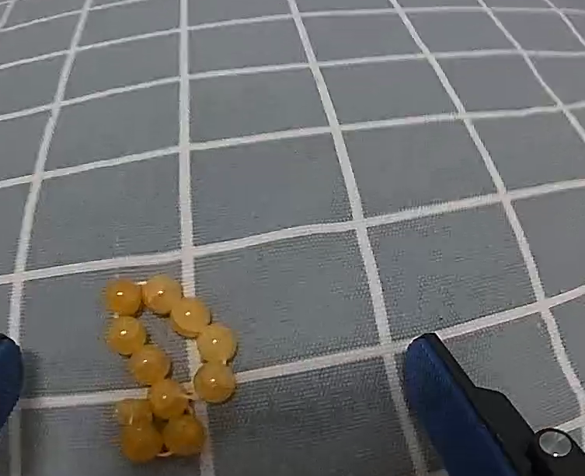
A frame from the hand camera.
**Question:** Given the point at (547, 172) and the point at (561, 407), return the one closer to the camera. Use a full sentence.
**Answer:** The nearer to the camera, of the point at (547, 172) and the point at (561, 407), is the point at (561, 407).

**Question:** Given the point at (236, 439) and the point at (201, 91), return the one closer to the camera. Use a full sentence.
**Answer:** The nearer to the camera, of the point at (236, 439) and the point at (201, 91), is the point at (236, 439).

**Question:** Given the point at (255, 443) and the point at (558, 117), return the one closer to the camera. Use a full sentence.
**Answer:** The nearer to the camera, of the point at (255, 443) and the point at (558, 117), is the point at (255, 443).

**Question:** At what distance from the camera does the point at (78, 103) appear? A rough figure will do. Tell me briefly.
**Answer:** The depth of the point at (78, 103) is 161 millimetres.

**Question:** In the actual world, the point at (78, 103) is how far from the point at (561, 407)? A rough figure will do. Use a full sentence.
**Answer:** The actual distance between the point at (78, 103) and the point at (561, 407) is close to 190 millimetres.

